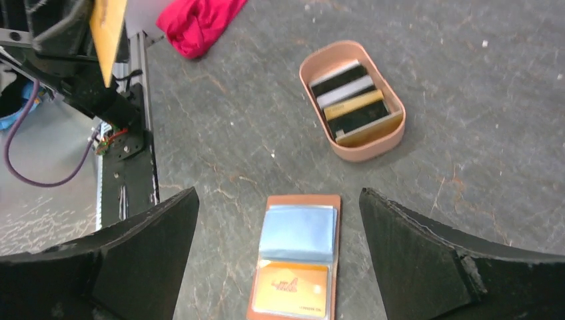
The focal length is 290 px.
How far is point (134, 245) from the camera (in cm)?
8.6
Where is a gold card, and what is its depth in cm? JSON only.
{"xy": [108, 13], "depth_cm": 13.6}
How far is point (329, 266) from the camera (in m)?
0.333
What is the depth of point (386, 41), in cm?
46.4
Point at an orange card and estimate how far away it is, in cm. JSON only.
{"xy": [291, 293], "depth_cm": 33.3}
